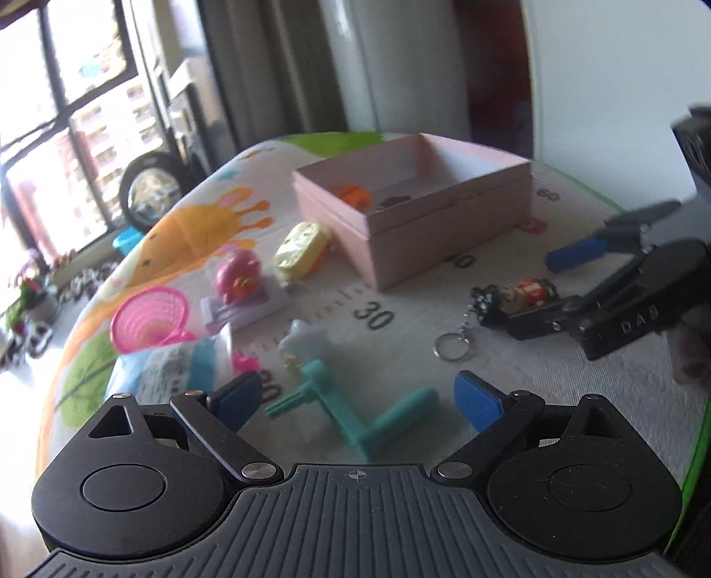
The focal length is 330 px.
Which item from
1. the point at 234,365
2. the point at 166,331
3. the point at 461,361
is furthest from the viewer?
the point at 166,331

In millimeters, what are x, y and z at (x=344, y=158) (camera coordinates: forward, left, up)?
(399, 15, 171)

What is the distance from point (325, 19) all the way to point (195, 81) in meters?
0.507

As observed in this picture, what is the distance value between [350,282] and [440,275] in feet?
0.260

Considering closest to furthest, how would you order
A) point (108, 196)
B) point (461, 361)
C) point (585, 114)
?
point (461, 361) → point (585, 114) → point (108, 196)

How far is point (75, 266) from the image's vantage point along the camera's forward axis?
5.824 feet

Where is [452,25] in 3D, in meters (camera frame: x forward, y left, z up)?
(0.589, -0.234, 0.651)

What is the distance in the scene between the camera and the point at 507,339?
0.687ft

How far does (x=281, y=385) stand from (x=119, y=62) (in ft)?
8.250

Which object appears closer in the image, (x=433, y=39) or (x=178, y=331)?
(x=178, y=331)

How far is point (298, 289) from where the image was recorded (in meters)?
0.302

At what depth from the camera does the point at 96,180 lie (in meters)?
1.789

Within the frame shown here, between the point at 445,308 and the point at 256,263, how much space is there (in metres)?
0.158

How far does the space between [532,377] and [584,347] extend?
60 millimetres

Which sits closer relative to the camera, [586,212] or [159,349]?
[159,349]

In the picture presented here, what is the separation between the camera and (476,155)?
352 millimetres

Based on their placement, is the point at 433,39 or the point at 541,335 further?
the point at 433,39

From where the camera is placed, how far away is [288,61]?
70.5 cm

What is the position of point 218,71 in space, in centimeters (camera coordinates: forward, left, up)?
(69.4, 37.2, 59.4)

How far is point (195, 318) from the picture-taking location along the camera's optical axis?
11.63 inches

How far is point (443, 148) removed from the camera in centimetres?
40.1

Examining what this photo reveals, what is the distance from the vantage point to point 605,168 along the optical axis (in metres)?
0.475

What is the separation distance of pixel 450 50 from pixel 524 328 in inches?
29.59
